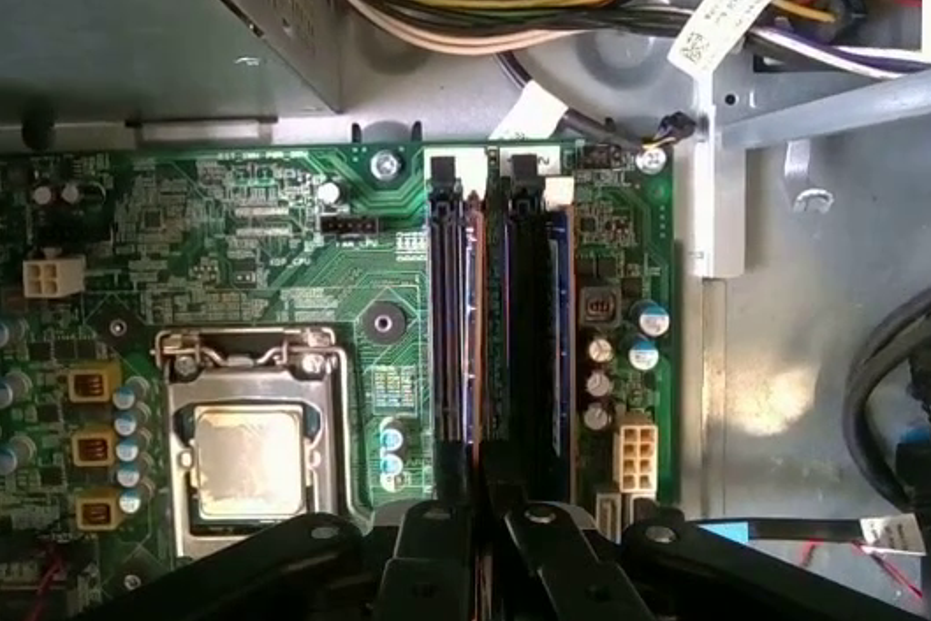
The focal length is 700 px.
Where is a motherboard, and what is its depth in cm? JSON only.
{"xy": [131, 359], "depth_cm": 19.5}
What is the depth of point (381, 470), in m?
0.196
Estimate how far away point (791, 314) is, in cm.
20.8
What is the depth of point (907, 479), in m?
0.193
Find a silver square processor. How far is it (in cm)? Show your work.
Position in the image: (249, 447)
Opposite edges: (249, 407), (249, 519)
Size in the image = 519 − 407 = 112 px
True size ≈ 3.2 cm
Distance = focal length × true size / size in the image = 700 × 3.2 / 112 = 20.0 cm
